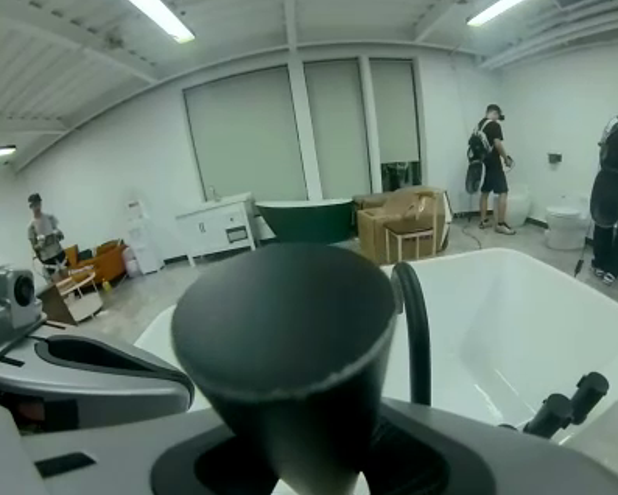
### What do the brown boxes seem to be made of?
Cardboard

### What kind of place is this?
It is a white-walled indoor room with bathroom fixtures, boxes and a few people.

### Roughly how far is the tub at (x=534, y=305) from the surface at (x=147, y=172) in the actual scene? Answer in m. No need to be exact. Use a full sentence.
In the real scene, the tub at (x=534, y=305) and the surface at (x=147, y=172) are separated by 4.6 m, point to point.

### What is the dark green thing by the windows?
A bathtub

### From this vantage point, how far off is the surface at (x=245, y=232)? Answer in m. No need to be exact. Use a full sentence.
The surface at (x=245, y=232) lies at roughly 3.3 m from the camera.

### From the camera's point of view, which is nearer: the tub at (x=534, y=305) or the surface at (x=265, y=105)? Use a full sentence.
Looking at the tub at (x=534, y=305) and the surface at (x=265, y=105), the camera sits closer to the tub at (x=534, y=305).

